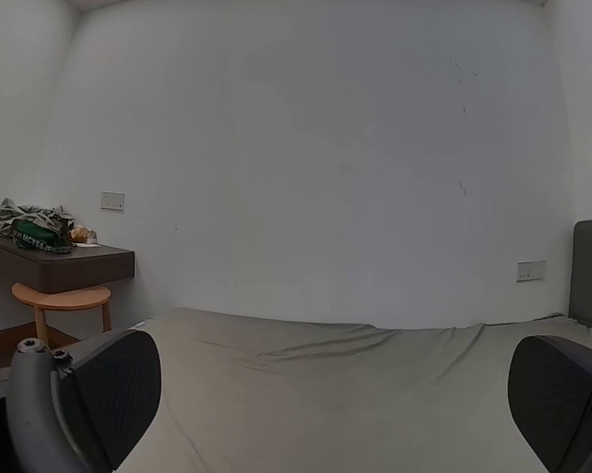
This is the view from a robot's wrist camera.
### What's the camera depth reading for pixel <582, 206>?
Roughly 110.9 cm.

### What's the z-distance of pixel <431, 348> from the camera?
About 108.1 cm.

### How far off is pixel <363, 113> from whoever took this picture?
Approximately 132.2 cm.

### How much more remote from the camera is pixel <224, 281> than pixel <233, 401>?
Estimated 70.8 cm.

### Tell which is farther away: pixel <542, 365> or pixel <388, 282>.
It's pixel <388, 282>.

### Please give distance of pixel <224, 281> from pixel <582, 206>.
That's roughly 182.2 cm.

